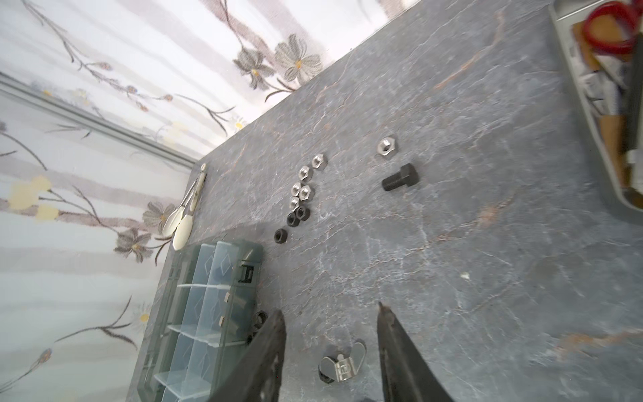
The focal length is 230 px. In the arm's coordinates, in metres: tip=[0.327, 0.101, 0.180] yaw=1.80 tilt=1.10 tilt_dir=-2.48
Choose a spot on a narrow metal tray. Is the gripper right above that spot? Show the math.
Narrow metal tray: at (584, 106)
Going straight down, the gripper lands at: (444, 319)
Error right in the image ≈ 0.142 m
Error up in the image ≈ 0.136 m
Image right, in the arm's axes = (cos(yaw), sin(yaw)) = (cos(1.80), sin(1.80)) = (-0.227, 0.974)
Image up, in the arm's axes = (-sin(yaw), cos(yaw)) = (-0.974, -0.227)
Move = error right · image right + error up · image up = 0.142 · (-0.227, 0.974) + 0.136 · (-0.974, -0.227) = (-0.165, 0.107) m
New position = tip + move = (0.327, 0.101) + (-0.165, 0.107) = (0.162, 0.208) m
Length of the move = √((-0.165)² + 0.107²) = 0.197 m
Lined up (within 0.02 m)? 0.197 ≥ 0.02, so no
